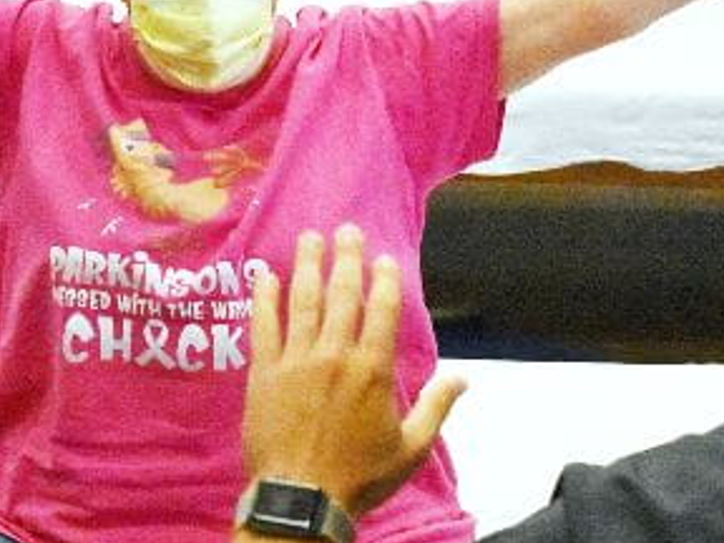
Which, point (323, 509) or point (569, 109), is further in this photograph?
point (569, 109)

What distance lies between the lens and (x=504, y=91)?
95.2 inches

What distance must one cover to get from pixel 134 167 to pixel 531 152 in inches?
80.6

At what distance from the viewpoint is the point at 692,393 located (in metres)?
3.08

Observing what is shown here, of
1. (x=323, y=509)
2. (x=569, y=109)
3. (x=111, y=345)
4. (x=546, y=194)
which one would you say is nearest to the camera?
(x=323, y=509)

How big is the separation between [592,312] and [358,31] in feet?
8.70

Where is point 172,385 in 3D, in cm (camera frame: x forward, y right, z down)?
(229, -16, 10)

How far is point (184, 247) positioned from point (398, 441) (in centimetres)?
94

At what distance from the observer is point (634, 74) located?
4364mm

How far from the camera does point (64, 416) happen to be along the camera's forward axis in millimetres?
2313

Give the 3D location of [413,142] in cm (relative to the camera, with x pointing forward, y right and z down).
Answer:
(241, 5, -11)

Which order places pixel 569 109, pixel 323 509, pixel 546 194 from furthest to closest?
pixel 546 194 → pixel 569 109 → pixel 323 509

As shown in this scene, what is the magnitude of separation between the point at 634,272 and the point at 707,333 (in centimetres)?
39

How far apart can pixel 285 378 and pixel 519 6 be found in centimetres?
109

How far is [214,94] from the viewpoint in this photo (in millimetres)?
2413

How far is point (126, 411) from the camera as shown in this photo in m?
2.30

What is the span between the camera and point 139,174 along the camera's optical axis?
7.72ft

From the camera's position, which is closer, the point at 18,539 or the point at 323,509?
the point at 323,509

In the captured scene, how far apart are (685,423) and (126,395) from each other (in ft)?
2.87

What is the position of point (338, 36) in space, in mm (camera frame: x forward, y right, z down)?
(2418, -21, -209)

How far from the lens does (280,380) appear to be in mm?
1370

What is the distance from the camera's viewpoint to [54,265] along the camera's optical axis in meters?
2.32

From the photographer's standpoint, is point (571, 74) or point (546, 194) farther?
point (546, 194)
